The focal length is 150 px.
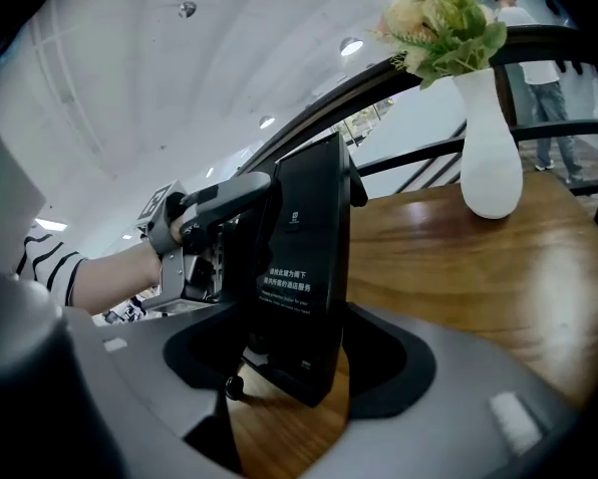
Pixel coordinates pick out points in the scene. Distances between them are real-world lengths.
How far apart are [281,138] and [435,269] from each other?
0.617 meters

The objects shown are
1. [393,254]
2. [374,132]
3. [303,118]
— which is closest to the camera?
[393,254]

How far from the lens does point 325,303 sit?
0.093 metres

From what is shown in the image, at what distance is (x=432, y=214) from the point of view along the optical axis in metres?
0.263

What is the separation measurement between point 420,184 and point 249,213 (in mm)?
1979

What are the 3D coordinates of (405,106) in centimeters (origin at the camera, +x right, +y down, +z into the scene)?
(117.2, -143.0, 110.1)

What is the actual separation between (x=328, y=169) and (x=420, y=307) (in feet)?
0.713

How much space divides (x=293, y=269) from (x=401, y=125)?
205.2cm

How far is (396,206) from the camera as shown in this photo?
362 millimetres

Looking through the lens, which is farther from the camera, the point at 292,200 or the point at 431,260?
the point at 431,260

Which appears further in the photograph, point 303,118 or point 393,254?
point 303,118

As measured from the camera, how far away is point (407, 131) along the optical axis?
122.5 cm

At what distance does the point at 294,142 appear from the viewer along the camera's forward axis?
19.97 inches

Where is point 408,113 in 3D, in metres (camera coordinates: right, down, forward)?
(1.197, -1.344, 1.118)

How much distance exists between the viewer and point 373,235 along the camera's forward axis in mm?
334

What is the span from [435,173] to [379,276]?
5.939 ft

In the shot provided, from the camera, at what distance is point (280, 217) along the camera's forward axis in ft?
0.395

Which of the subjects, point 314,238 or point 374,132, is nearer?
point 314,238

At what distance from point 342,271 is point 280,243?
5.0 centimetres

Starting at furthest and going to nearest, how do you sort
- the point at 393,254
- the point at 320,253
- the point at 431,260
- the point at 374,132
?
the point at 374,132, the point at 393,254, the point at 431,260, the point at 320,253

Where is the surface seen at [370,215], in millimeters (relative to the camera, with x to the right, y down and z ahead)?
(202, -67, 399)

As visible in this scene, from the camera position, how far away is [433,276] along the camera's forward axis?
0.184 m

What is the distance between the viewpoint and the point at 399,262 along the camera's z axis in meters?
0.243
